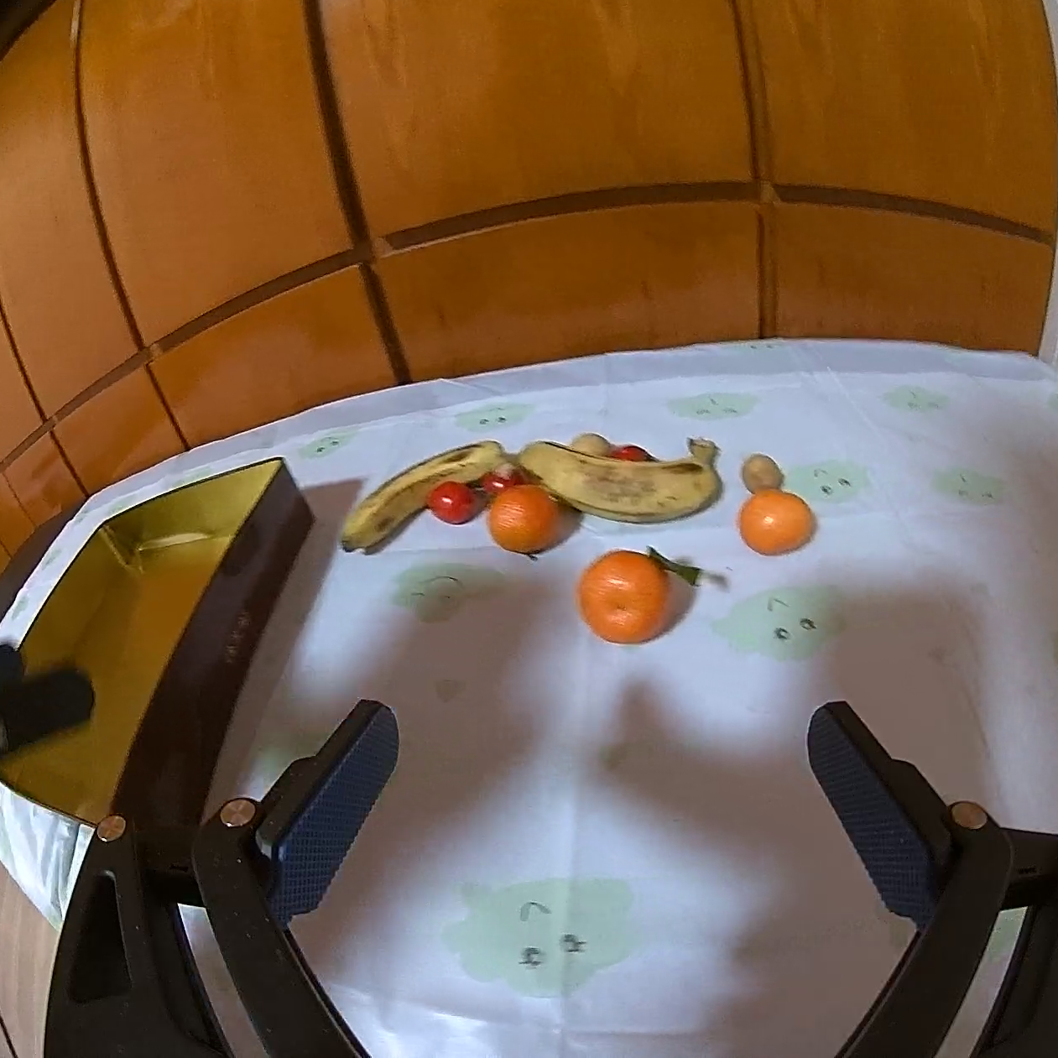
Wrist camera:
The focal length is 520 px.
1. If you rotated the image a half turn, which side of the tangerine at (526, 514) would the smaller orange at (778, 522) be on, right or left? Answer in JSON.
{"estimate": "left"}
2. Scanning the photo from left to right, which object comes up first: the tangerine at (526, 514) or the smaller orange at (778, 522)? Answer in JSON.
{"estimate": "the tangerine"}
